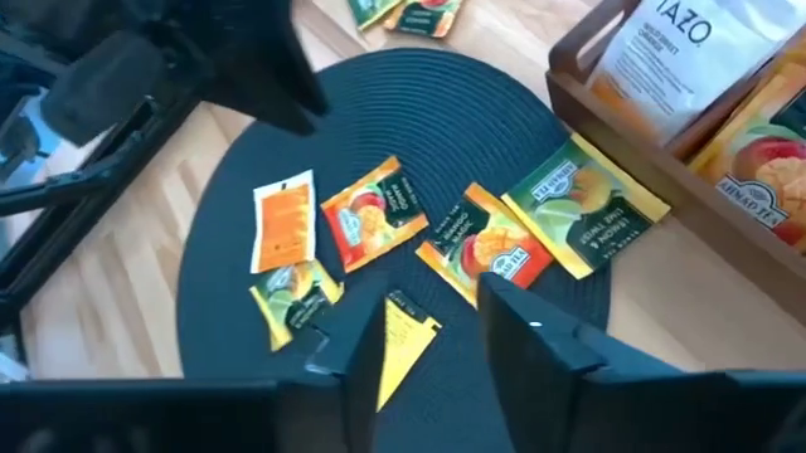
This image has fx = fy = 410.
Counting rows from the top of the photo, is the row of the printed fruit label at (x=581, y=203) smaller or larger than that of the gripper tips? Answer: smaller
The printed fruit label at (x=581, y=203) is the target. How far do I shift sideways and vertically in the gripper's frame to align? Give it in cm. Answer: right: 10.3 cm, down: 2.2 cm
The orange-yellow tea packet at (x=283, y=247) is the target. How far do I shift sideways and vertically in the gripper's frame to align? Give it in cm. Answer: left: 11.0 cm, down: 8.4 cm
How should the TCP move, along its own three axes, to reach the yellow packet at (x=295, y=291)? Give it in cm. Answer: left: 9.6 cm, down: 11.1 cm, forward: 19.6 cm
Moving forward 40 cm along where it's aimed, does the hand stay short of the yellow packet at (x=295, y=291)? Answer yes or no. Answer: no
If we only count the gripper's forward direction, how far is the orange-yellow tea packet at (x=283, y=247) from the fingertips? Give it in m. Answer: 0.223 m
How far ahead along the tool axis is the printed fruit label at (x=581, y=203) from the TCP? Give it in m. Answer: 0.150 m
